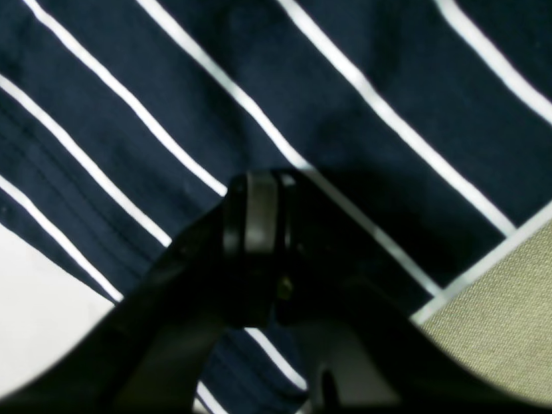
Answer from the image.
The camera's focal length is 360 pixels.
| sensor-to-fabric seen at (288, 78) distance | 11.6 centimetres |
